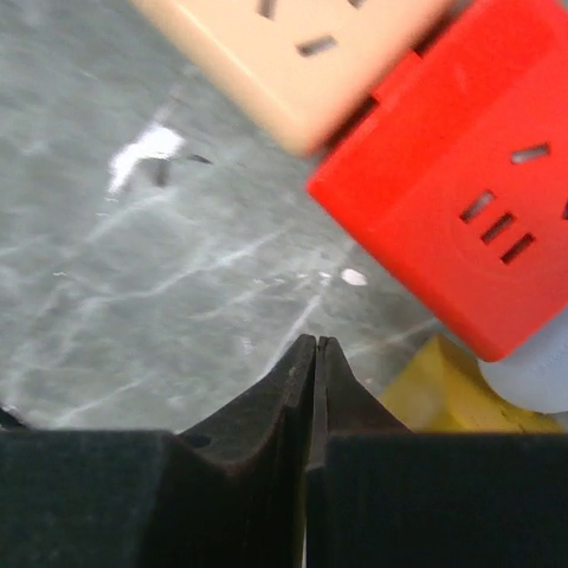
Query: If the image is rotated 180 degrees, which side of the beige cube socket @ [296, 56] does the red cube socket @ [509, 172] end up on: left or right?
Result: Left
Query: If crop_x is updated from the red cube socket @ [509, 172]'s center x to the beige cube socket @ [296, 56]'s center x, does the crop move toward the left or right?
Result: Left
